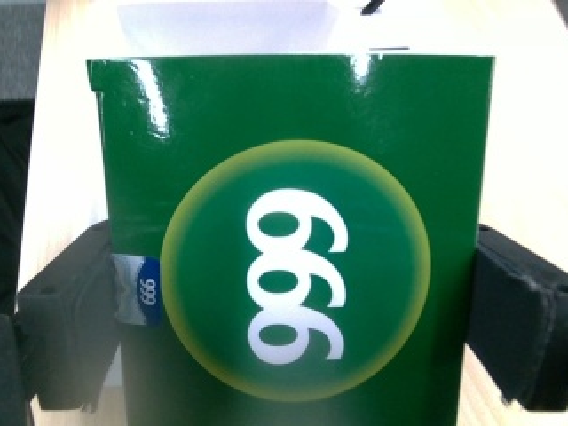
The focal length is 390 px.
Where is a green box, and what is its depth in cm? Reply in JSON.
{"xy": [291, 162], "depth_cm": 7.1}
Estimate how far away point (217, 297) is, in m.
0.08
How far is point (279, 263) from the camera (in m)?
0.07
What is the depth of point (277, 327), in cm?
7.8
